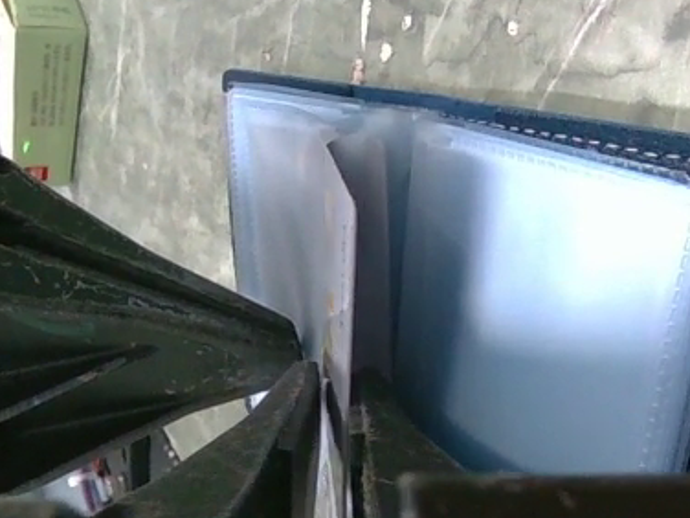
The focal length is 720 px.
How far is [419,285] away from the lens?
129mm

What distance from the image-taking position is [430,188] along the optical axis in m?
0.12

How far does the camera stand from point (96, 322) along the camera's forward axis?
14.7cm

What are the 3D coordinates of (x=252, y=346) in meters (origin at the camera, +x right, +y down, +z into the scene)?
(-0.021, 0.020, 0.165)

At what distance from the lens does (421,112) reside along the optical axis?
130 mm

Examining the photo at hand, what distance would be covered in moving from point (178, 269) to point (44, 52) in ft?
0.76

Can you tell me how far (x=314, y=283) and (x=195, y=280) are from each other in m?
0.03

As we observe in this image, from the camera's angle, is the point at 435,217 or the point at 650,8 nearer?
the point at 650,8

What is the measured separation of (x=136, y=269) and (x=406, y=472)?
91mm

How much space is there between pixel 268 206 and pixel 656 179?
0.11 metres

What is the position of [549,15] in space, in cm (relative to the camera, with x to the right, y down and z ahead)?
(3.1, -3.7, 11.0)

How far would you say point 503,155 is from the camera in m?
0.11

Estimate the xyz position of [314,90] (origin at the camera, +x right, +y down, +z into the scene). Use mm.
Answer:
(-7, -39, 169)

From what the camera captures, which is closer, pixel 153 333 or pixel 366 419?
pixel 366 419

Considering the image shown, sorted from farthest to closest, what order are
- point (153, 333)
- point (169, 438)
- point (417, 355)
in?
point (169, 438) → point (153, 333) → point (417, 355)

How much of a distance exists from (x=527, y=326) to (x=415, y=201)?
33 mm

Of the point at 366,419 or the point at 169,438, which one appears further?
the point at 169,438

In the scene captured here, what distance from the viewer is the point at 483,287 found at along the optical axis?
11.3 cm

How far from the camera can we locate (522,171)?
0.10 meters

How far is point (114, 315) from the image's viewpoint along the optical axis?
0.484 feet

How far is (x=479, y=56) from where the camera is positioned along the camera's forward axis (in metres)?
0.12

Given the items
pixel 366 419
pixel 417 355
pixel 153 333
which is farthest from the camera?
pixel 153 333

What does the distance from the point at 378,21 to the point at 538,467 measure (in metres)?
0.09
